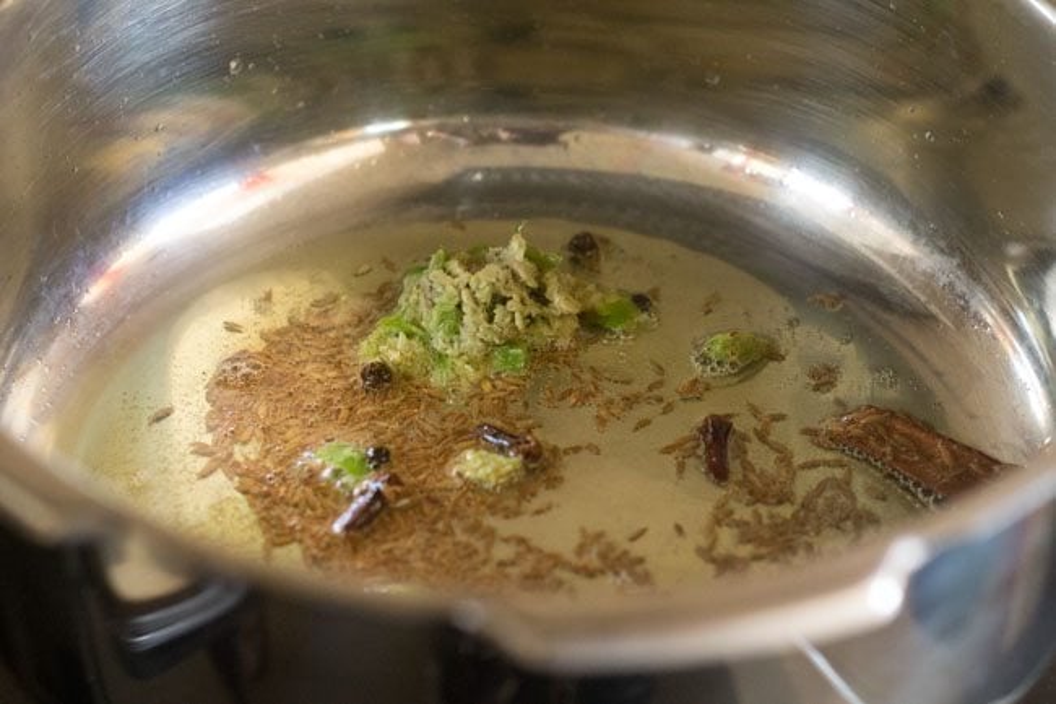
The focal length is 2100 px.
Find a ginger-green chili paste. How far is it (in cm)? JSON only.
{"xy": [493, 312], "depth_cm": 45.2}
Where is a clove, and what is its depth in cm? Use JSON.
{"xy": [364, 503], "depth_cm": 41.6}
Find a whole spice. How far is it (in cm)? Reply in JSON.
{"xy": [908, 452], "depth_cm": 43.3}
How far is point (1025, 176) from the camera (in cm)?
47.2
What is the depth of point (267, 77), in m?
0.51
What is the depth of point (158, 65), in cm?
49.0
